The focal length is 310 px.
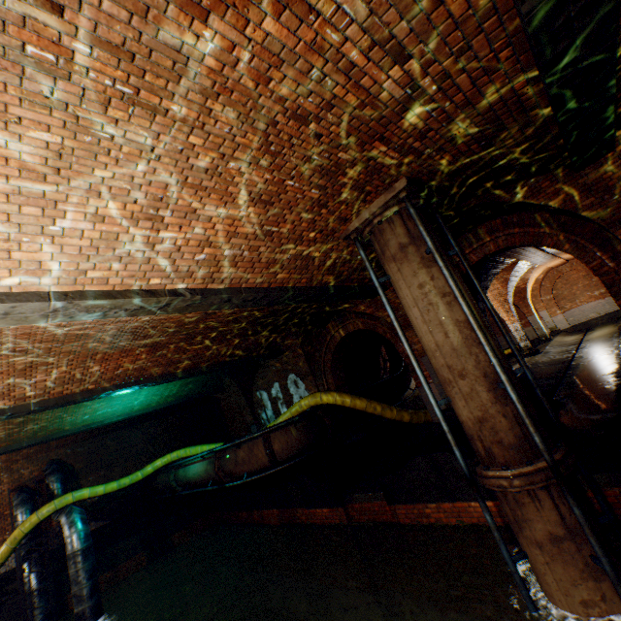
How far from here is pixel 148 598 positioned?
12.1 m

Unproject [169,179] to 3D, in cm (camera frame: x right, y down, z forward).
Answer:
(-141, -130, 310)

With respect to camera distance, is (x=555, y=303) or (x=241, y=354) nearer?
(x=241, y=354)

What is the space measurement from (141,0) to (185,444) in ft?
62.7

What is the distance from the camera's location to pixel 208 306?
513 cm

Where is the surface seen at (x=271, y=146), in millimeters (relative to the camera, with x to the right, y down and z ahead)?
(-405, -1695, 3199)

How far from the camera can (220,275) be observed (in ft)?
15.6

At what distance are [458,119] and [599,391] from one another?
847 centimetres

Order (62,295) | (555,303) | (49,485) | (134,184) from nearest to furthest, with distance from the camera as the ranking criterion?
(134,184)
(62,295)
(49,485)
(555,303)

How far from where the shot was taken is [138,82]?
2.24 m

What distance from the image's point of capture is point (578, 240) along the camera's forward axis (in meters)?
6.57

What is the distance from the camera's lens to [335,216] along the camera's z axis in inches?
194

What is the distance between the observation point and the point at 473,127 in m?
3.87

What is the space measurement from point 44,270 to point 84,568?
35.6ft

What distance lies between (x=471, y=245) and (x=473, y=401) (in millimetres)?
5065

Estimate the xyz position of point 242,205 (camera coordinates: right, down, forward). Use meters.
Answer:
(-0.85, -1.30, 3.84)

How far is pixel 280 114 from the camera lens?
289cm

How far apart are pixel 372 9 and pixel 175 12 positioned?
1331 millimetres

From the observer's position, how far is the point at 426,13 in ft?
7.56

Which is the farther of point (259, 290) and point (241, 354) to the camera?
point (241, 354)

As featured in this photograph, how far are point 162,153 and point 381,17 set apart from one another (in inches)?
81.6

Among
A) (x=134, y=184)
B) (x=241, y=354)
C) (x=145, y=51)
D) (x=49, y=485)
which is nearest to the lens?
(x=145, y=51)

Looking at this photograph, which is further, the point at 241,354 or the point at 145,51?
the point at 241,354
